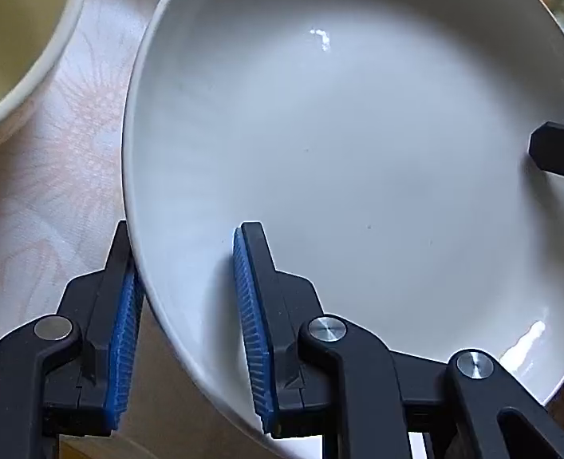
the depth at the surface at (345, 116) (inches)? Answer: 6.1 in or so.
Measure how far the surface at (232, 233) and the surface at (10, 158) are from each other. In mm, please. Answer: About 88 mm apart.
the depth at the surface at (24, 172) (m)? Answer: 0.156 m or so.
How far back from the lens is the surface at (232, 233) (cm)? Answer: About 13.4 cm from the camera.
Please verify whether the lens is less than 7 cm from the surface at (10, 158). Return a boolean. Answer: False
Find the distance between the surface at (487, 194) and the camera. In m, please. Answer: 0.175 m or so.
